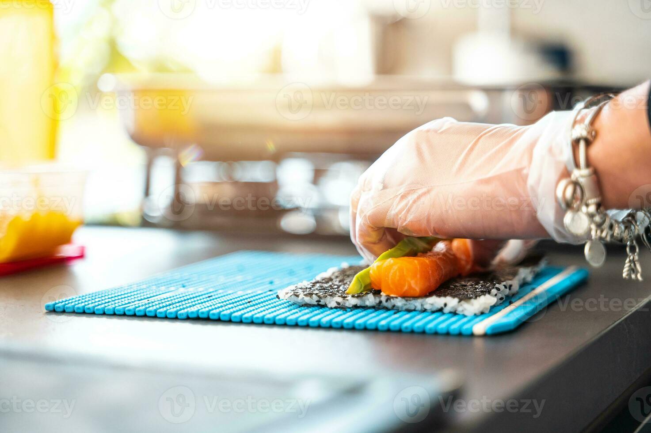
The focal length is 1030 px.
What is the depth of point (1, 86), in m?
0.68
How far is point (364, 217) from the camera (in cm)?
54.5
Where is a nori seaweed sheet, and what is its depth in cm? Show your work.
Location: (444, 289)
Edges: (294, 289), (540, 260)
Size in pixels = sqrt((540 - 294)^2 + (289 - 260)^2) = 248 px
Physical size: about 12.8 cm
Depth = focal length * physical size / size in pixels = 1030 * 12.8 / 248 = 53.2 cm
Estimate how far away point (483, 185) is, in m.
0.51
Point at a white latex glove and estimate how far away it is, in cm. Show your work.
Location: (465, 188)
Edges: (350, 207), (565, 168)
Size in pixels = sqrt((565 - 350)^2 + (207 - 168)^2) = 219 px
Physical size: about 11.1 cm
Depth = focal length * physical size / size in pixels = 1030 * 11.1 / 219 = 52.2 cm
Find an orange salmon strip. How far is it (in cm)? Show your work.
Location: (422, 269)
Edges: (371, 284), (472, 254)
Size in pixels = sqrt((472 - 371)^2 + (284 - 254)^2) = 105 px
Physical size: about 5.2 cm
Depth = focal length * physical size / size in pixels = 1030 * 5.2 / 105 = 51.0 cm
